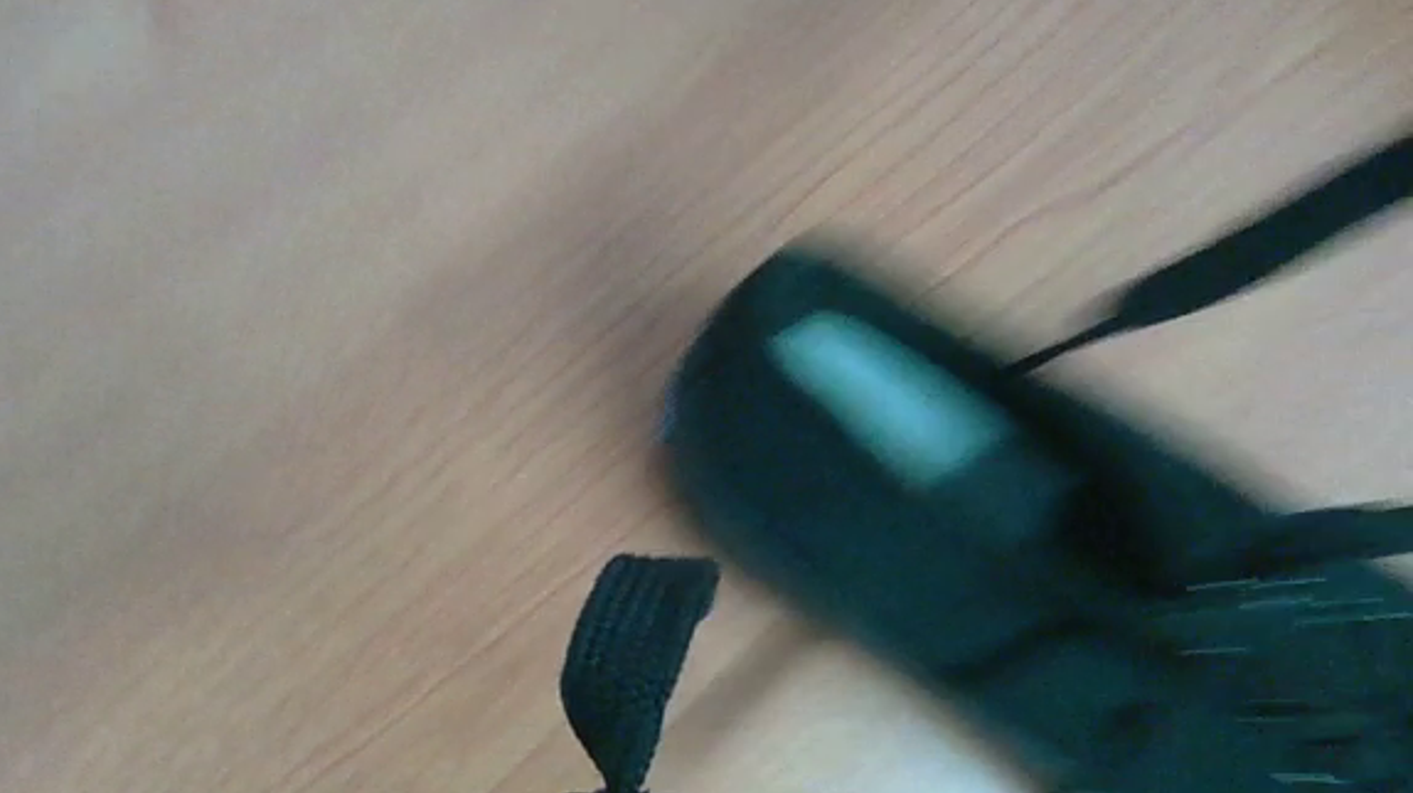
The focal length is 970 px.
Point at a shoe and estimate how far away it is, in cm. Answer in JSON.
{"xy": [1185, 651], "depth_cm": 18.6}
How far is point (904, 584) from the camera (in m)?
0.184
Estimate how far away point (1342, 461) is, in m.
0.243
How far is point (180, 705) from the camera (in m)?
0.205
